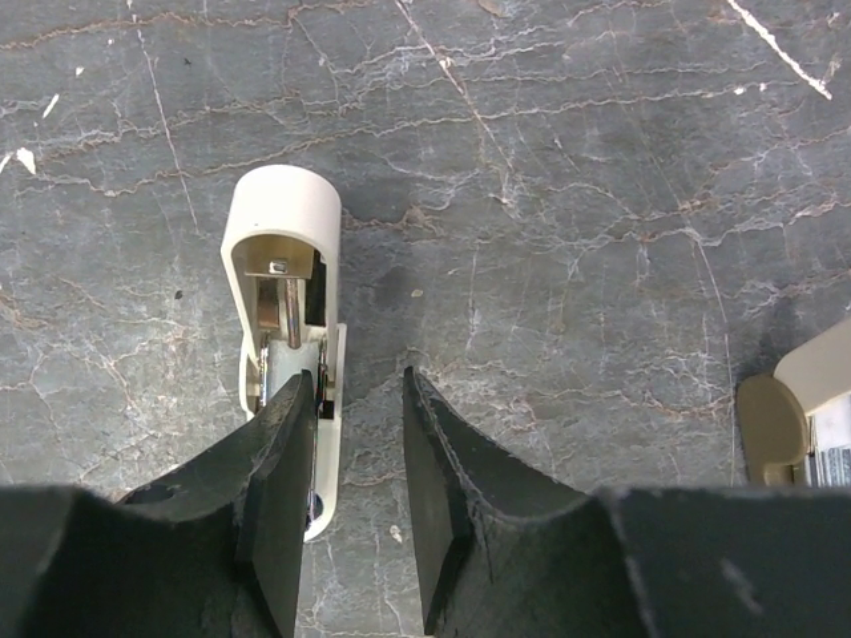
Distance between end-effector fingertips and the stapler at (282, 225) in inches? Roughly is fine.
2 inches
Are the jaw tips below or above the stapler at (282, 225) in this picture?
below
